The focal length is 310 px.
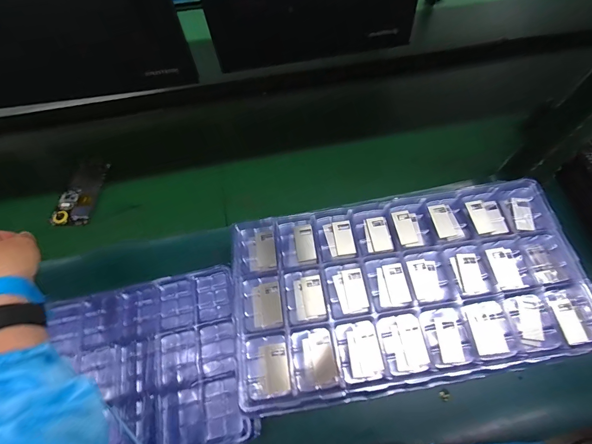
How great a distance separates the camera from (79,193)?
1.817 feet

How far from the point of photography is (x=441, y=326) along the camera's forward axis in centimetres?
31.9

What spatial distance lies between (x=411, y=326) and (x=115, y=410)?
34.1cm

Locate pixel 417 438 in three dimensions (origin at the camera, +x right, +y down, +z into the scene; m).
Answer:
(0.152, 0.269, 0.378)

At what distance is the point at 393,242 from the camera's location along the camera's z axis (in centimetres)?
36.5

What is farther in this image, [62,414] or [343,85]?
[343,85]

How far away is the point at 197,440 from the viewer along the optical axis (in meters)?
0.34

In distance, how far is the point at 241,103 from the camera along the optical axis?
662 mm

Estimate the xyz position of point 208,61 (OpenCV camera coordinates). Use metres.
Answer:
(-0.162, -0.299, 0.583)

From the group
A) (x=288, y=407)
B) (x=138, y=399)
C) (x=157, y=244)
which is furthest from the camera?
(x=157, y=244)

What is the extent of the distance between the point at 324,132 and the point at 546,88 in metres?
0.45

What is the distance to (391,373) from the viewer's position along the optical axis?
30.4 centimetres

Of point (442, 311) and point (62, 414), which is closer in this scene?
point (62, 414)

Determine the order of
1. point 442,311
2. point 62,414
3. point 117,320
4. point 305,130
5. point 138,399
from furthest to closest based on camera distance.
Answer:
point 305,130
point 117,320
point 138,399
point 442,311
point 62,414

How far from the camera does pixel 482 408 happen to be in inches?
14.65

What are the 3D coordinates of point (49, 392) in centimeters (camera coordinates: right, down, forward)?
(-18.3, 12.7, 24.1)

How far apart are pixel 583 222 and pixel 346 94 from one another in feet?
1.62

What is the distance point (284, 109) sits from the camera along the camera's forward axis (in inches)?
26.21

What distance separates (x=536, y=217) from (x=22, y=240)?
586 millimetres

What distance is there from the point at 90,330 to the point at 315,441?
0.31 meters

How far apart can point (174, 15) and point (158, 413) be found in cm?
56.2

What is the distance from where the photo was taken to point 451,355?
30.8 cm

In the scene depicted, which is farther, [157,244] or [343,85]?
[343,85]
